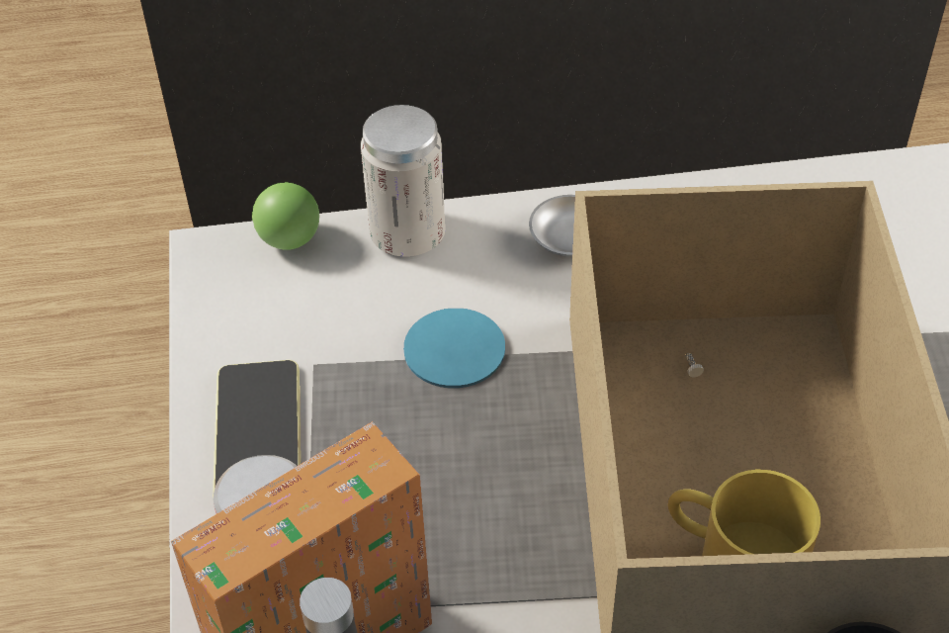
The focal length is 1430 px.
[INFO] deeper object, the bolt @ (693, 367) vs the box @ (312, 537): bolt
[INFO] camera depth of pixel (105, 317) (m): 2.27
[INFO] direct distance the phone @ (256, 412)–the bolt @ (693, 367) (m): 0.40
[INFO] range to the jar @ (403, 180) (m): 1.35
